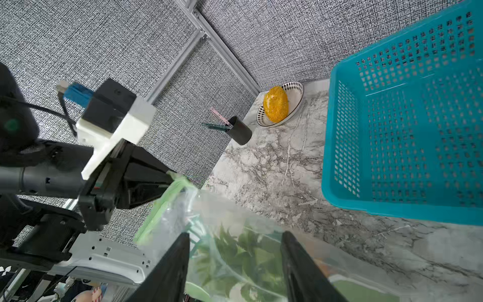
from the fingertips, is the teal basket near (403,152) under 700 millimeters away
Answer:
yes
